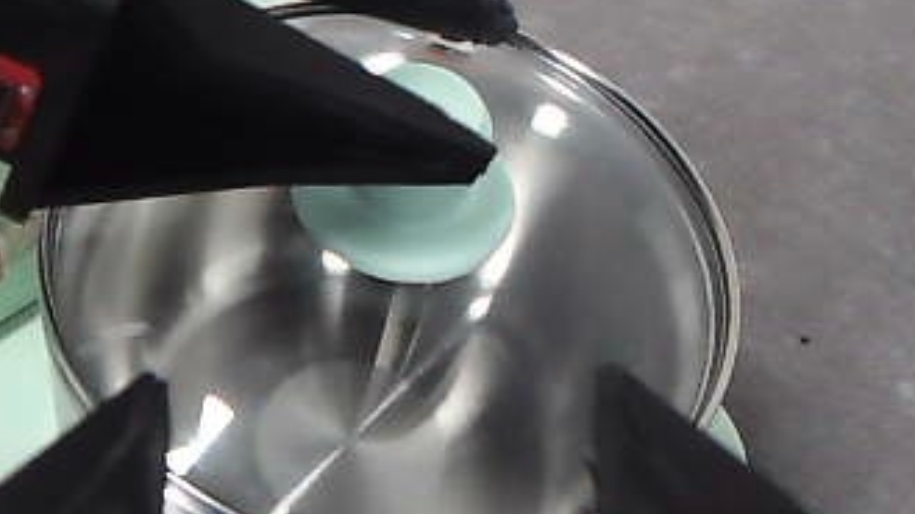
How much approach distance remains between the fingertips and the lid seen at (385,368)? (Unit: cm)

19.5 cm

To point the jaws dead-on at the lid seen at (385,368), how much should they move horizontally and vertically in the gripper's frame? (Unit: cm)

right by 0.1 cm; down by 12.0 cm

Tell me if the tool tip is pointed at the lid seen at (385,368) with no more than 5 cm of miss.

no

